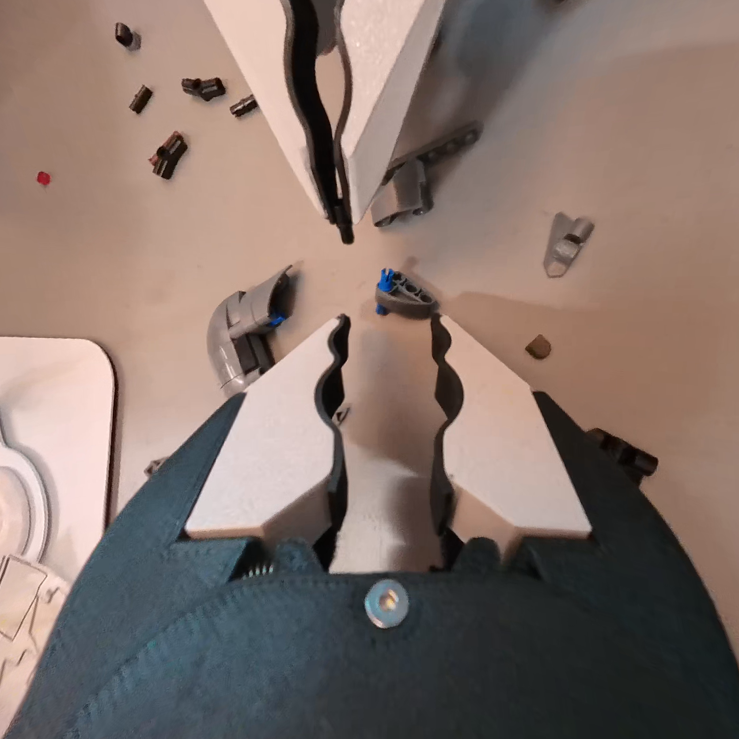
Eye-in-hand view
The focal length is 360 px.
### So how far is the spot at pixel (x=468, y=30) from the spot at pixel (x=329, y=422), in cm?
About 17.9 centimeters.

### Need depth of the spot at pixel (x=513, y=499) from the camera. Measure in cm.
About 6.6 centimeters.

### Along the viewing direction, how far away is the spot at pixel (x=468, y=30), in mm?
About 146 millimeters.

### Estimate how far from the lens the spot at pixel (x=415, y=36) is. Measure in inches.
About 3.0 inches.

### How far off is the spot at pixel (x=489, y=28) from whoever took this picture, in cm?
About 14.3 centimeters.

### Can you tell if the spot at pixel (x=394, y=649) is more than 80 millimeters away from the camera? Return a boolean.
False

